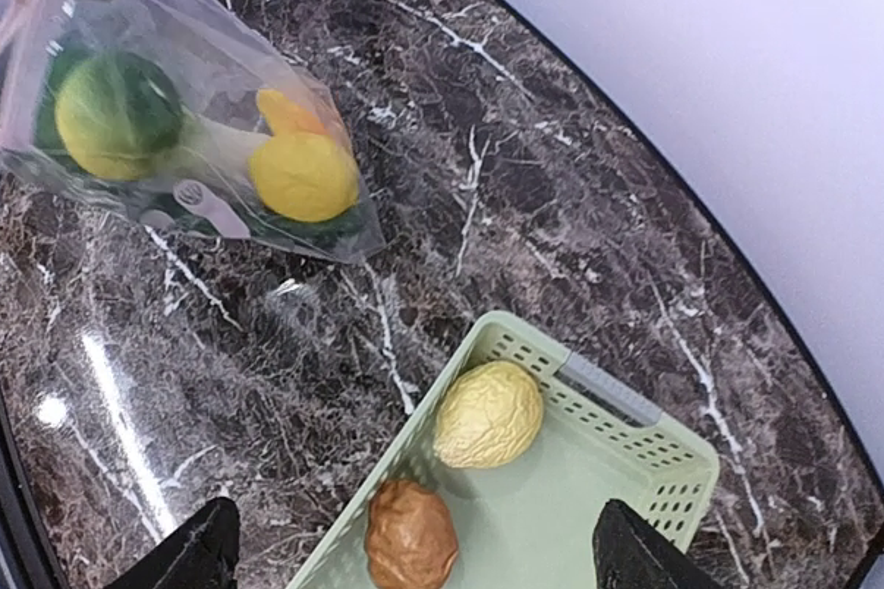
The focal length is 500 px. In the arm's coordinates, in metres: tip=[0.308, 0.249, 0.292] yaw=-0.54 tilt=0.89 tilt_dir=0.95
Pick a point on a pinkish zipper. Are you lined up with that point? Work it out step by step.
Pinkish zipper: at (15, 15)
Going straight down, the gripper lands at: (384, 508)
Offset right in the picture ≈ -0.162 m
Offset up in the picture ≈ 0.161 m
Picture right, in the arm's axes = (cos(yaw), sin(yaw)) = (cos(-0.54), sin(-0.54)) = (0.858, -0.514)
Picture up, in the arm's axes = (-sin(yaw), cos(yaw)) = (0.514, 0.858)
Move = offset right × picture right + offset up × picture up = -0.162 × (0.858, -0.514) + 0.161 × (0.514, 0.858) = (-0.056, 0.221) m
New position = tip + move = (0.308, 0.249) + (-0.056, 0.221) = (0.252, 0.470) m
Distance to move = √((-0.056)² + 0.221²) = 0.228 m
Lined up (within 0.02 m)? 0.228 ≥ 0.02, so no
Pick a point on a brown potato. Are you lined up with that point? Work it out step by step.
Brown potato: at (411, 539)
Going straight down, the gripper lands at: (384, 508)
Offset right in the picture ≈ 0.017 m
Offset up in the picture ≈ -0.020 m
Picture right, in the arm's axes = (cos(yaw), sin(yaw)) = (cos(-0.54), sin(-0.54)) = (0.858, -0.514)
Picture up, in the arm's axes = (-sin(yaw), cos(yaw)) = (0.514, 0.858)
Move = offset right × picture right + offset up × picture up = 0.017 × (0.858, -0.514) + (-0.020) × (0.514, 0.858) = (0.004, -0.026) m
New position = tip + move = (0.308, 0.249) + (0.004, -0.026) = (0.312, 0.223) m
Distance to move = √(0.004² + (-0.026)²) = 0.026 m
Lined up (within 0.02 m)? 0.026 ≥ 0.02, so no
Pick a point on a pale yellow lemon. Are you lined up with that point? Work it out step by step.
Pale yellow lemon: at (490, 415)
Going straight down, the gripper lands at: (384, 508)
Offset right in the picture ≈ 0.066 m
Offset up in the picture ≈ 0.059 m
Picture right, in the arm's axes = (cos(yaw), sin(yaw)) = (cos(-0.54), sin(-0.54)) = (0.858, -0.514)
Picture up, in the arm's axes = (-sin(yaw), cos(yaw)) = (0.514, 0.858)
Move = offset right × picture right + offset up × picture up = 0.066 × (0.858, -0.514) + 0.059 × (0.514, 0.858) = (0.087, 0.017) m
New position = tip + move = (0.308, 0.249) + (0.087, 0.017) = (0.395, 0.266) m
Distance to move = √(0.087² + 0.017²) = 0.089 m
Lined up (within 0.02 m)? 0.089 ≥ 0.02, so no
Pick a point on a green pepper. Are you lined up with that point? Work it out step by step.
Green pepper: at (115, 115)
Going straight down, the gripper lands at: (384, 508)
Offset right in the picture ≈ -0.128 m
Offset up in the picture ≈ 0.149 m
Picture right, in the arm's axes = (cos(yaw), sin(yaw)) = (cos(-0.54), sin(-0.54)) = (0.858, -0.514)
Picture up, in the arm's axes = (-sin(yaw), cos(yaw)) = (0.514, 0.858)
Move = offset right × picture right + offset up × picture up = -0.128 × (0.858, -0.514) + 0.149 × (0.514, 0.858) = (-0.033, 0.194) m
New position = tip + move = (0.308, 0.249) + (-0.033, 0.194) = (0.275, 0.443) m
Distance to move = √((-0.033)² + 0.194²) = 0.197 m
Lined up (within 0.02 m)? 0.197 ≥ 0.02, so no
